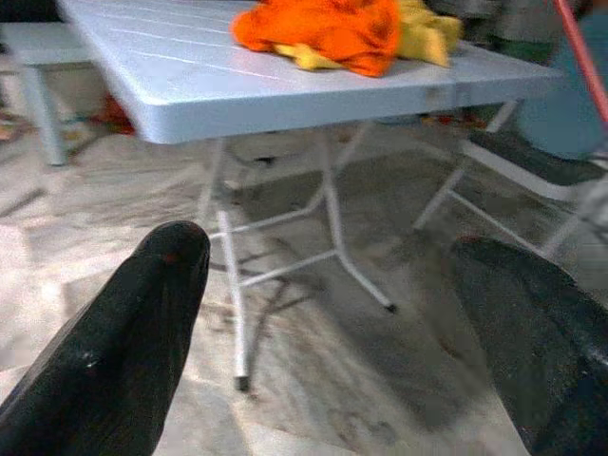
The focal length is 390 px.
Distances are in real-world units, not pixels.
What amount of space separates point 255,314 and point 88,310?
1.029m

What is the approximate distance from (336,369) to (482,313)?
0.932 meters

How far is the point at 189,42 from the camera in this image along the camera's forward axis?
0.579m

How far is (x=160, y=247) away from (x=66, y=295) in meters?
1.172

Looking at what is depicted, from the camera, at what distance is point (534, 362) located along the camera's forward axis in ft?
0.228

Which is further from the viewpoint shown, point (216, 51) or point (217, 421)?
point (217, 421)

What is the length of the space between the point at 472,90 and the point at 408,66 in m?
0.107

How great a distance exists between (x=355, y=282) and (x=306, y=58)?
2.725 feet

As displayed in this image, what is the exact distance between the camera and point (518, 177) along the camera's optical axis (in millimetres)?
1119

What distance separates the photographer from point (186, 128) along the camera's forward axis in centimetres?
37.6

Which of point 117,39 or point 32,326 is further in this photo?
point 32,326

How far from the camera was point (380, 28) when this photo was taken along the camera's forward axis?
1.738 feet

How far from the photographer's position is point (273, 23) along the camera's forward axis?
0.516 meters

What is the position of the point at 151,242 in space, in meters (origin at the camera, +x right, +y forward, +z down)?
(-0.033, 0.080, 0.004)

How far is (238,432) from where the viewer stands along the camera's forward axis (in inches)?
32.08

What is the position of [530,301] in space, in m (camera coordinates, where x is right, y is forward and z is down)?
(0.041, 0.070, 0.014)

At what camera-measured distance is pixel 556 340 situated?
65 millimetres

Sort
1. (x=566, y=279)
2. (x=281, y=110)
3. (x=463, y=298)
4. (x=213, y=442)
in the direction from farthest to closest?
(x=213, y=442) → (x=281, y=110) → (x=463, y=298) → (x=566, y=279)

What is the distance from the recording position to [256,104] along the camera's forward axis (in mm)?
402

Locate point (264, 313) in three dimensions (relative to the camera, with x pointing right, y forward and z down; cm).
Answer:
(-11.8, 106.5, 24.4)

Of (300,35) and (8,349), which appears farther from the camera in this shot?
(8,349)

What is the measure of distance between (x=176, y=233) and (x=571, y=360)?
0.259 feet

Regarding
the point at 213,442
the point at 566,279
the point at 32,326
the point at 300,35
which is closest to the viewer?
the point at 566,279
